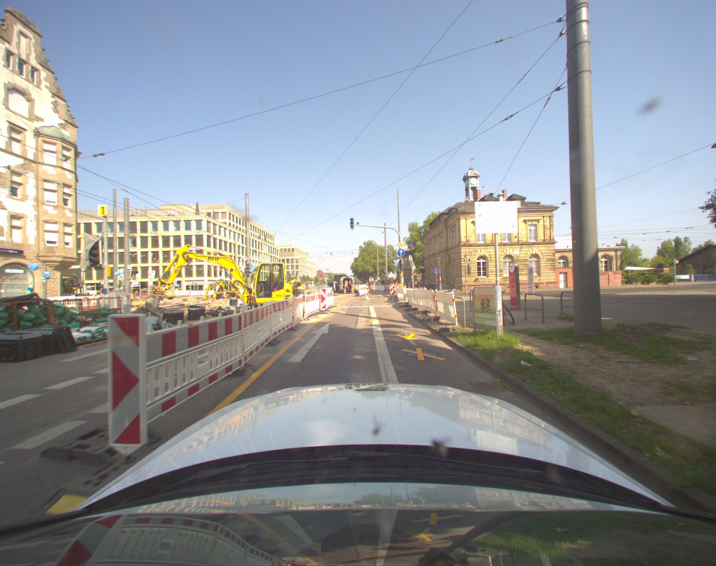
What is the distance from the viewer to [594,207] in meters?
5.77

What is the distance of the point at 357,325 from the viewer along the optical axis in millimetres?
9269

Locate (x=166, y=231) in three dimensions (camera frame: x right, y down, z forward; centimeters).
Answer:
(-4890, -1224, 6651)

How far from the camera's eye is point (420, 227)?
253 feet

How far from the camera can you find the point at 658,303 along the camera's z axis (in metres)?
12.2

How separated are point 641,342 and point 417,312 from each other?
7386 millimetres

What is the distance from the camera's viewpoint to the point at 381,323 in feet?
32.4

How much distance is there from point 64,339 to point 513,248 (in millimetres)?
38746

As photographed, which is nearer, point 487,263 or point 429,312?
point 429,312

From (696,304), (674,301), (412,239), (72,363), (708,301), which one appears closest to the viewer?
(72,363)

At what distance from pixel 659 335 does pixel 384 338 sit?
5.84 metres

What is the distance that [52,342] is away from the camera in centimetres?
598

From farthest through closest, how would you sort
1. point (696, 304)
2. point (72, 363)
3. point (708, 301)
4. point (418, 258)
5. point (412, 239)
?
point (412, 239)
point (418, 258)
point (708, 301)
point (696, 304)
point (72, 363)

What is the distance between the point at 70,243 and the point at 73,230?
1.16 meters

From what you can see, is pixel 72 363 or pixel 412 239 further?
pixel 412 239

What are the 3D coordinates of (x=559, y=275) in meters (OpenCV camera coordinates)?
(25.27, -0.78, 34.49)

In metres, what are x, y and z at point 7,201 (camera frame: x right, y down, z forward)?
(-28.26, -6.24, 21.29)

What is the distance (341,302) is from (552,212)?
30.8 m

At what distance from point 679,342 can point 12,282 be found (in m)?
38.5

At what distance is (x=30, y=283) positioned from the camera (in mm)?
23119

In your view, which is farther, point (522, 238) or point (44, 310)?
point (522, 238)

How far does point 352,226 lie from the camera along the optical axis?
20.6m

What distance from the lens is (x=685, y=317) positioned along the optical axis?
7.54 m
